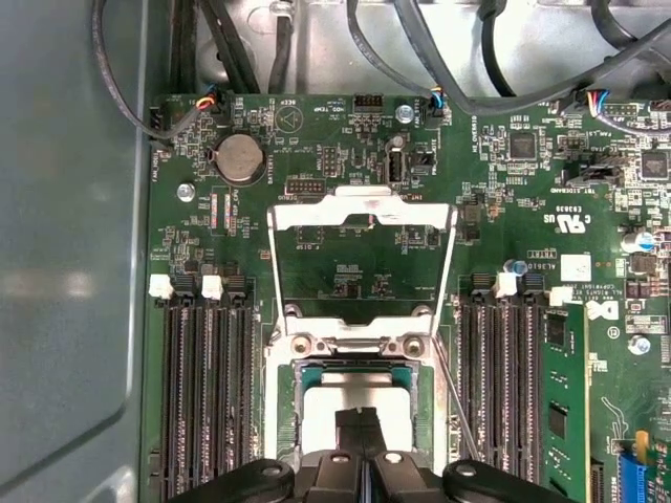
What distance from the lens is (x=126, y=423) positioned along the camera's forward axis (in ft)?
0.540

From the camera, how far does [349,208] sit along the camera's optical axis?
13.2cm

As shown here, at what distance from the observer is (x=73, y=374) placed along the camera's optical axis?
133 millimetres

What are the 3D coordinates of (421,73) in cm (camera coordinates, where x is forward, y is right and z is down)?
(19.6, 4.2, -8.6)

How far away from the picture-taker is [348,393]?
0.547 ft

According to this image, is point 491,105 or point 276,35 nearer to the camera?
point 491,105

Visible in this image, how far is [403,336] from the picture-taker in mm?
170

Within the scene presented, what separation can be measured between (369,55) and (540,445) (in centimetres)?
16.3

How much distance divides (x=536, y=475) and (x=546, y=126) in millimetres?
148

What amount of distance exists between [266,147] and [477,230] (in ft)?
0.321

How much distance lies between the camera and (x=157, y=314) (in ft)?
0.573

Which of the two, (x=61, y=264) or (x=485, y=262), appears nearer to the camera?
(x=61, y=264)

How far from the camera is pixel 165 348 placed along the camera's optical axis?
6.77 inches

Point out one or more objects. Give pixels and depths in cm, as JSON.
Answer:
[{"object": "cpu", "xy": [320, 405], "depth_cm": 16.6}, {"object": "green memory stick", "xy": [562, 409], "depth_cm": 15.5}]

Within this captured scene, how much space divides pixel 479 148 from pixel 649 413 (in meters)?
0.134

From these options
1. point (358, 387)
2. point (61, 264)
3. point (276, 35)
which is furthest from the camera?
point (276, 35)

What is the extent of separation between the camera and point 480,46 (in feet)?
0.644

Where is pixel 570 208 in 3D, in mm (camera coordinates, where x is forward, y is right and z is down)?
(179, 103, -21)
